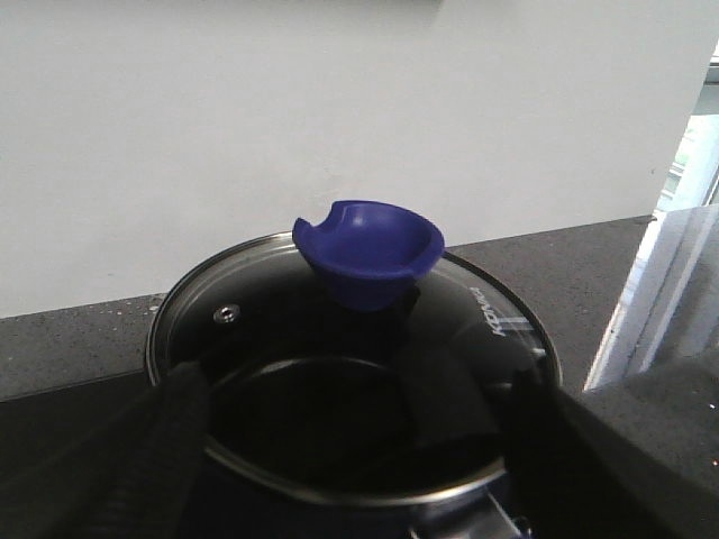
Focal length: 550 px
<question>distance from camera to the lid at pixel (343,404)?</question>
<answer>The depth is 20.0 cm.</answer>
<question>How far is the lid at pixel (343,404) from the tool's pointing line, up or down, in the wrist camera image?</question>
<answer>Just 5.2 cm down.</answer>
<question>Where is the lid at pixel (343,404) left-right relative to the gripper fingers, and how far?</question>
<answer>Close to 0.5 cm to the left.</answer>
